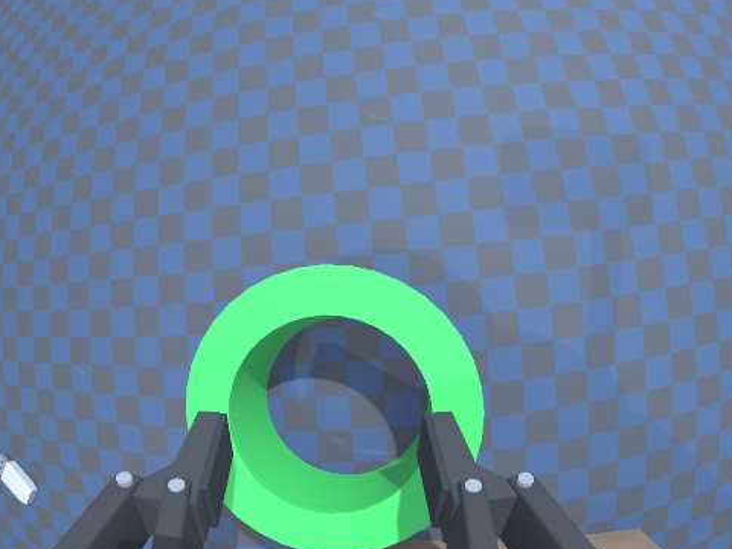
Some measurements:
Question: what is distance of the plug located at <16, 479> to the camera
[cm]
Answer: 21 centimeters

Question: I want the one farther from the camera, the surface at <264, 488> or the surface at <307, 331>.
Answer: The surface at <307, 331>

Question: depth from camera for the surface at <40, 22>
[cm]
Answer: 26 centimeters

Question: For the log: distance between the plug located at <16, 479> and the surface at <14, 17>, in cm?
Answer: 36 centimeters

Question: Estimate depth: the surface at <183, 391>. [cm]
Answer: 22 centimeters

Question: Let me know the depth of the surface at <119, 153>. [cm]
Answer: 24 centimeters

Question: Looking at this photo, what's the depth of the surface at <14, 17>, in cm?
Answer: 27 centimeters

Question: Q: distance between the surface at <264, 488> and the surface at <119, 153>, in cm?
Answer: 20 centimeters

